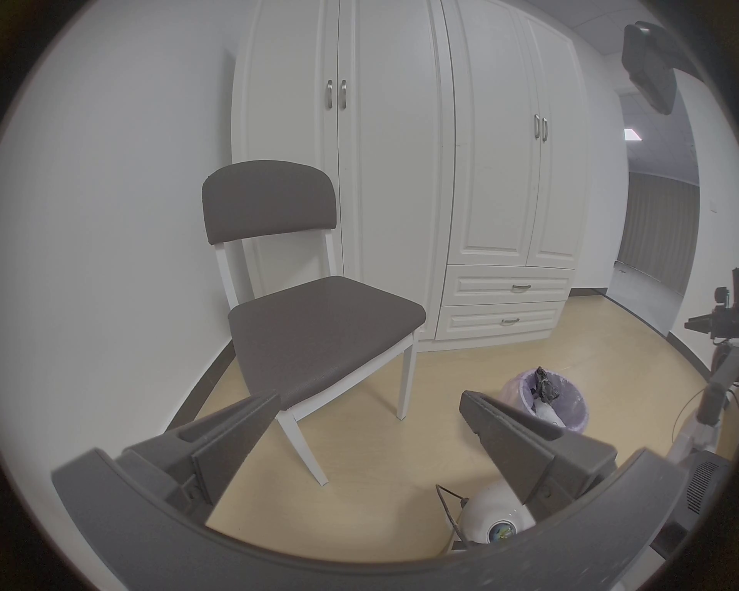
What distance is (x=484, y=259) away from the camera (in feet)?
2.41

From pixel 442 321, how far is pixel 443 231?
0.39 meters

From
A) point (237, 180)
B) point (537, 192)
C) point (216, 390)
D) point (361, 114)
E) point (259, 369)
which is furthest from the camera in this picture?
point (216, 390)

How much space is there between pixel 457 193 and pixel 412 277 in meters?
0.36

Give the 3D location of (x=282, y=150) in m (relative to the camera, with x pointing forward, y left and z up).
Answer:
(0.552, 0.295, 0.497)

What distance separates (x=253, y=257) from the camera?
0.71 meters

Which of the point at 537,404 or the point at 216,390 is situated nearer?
the point at 537,404

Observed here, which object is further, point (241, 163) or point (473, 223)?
point (473, 223)

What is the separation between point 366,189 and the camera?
62.3 cm

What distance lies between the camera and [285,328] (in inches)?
14.85

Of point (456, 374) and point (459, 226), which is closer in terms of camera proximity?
point (459, 226)

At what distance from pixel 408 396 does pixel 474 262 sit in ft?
1.85

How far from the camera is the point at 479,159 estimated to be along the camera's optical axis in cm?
57.0

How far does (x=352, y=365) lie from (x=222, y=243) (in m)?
0.45

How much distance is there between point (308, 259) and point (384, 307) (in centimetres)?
40.3

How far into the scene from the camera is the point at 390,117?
0.52 meters

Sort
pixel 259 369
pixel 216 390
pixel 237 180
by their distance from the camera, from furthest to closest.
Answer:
pixel 216 390 → pixel 237 180 → pixel 259 369

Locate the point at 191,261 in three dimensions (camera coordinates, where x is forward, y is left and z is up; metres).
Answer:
(0.624, 0.707, 0.140)

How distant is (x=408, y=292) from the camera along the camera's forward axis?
0.80 metres

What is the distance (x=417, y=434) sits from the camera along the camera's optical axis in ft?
1.86

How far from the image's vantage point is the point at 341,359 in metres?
0.30

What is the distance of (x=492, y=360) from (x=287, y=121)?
1.31 meters

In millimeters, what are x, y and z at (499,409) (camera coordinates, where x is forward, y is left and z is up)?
(61, -50, -44)
